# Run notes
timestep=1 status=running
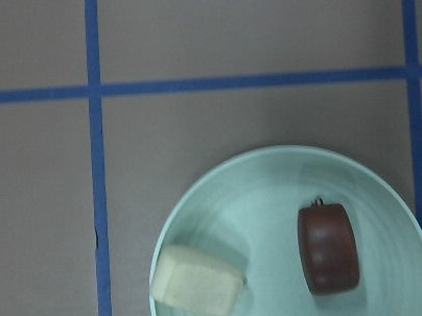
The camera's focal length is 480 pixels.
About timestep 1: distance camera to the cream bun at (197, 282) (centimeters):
32
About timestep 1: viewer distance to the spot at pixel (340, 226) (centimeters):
32
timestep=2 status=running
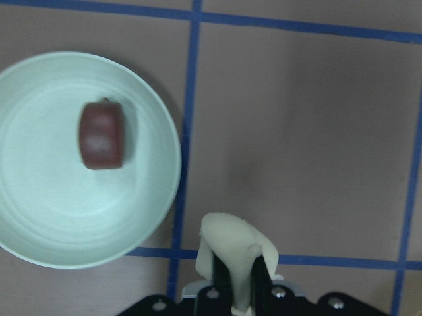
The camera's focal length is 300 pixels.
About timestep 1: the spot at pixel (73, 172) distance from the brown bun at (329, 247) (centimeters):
20
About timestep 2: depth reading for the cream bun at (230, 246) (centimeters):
16
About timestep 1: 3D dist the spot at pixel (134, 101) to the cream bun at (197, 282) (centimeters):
15
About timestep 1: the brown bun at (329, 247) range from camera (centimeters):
31
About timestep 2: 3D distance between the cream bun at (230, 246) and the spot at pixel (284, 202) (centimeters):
17
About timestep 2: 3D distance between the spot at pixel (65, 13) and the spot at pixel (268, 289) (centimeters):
31
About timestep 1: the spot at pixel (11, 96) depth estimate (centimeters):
39
